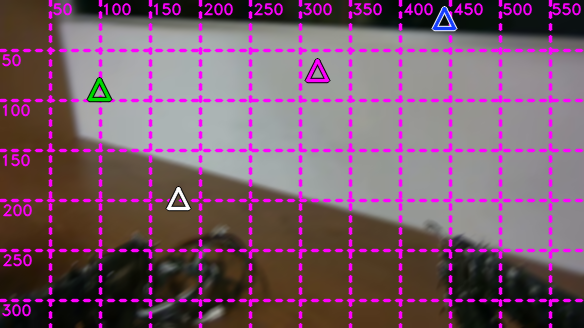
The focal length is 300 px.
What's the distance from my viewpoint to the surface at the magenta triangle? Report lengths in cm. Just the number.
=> 61
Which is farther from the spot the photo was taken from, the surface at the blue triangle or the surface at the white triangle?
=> surface at the white triangle
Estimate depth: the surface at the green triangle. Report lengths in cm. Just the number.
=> 88
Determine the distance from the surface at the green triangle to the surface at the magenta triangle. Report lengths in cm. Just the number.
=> 69
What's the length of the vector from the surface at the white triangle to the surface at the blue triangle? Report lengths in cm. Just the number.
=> 65
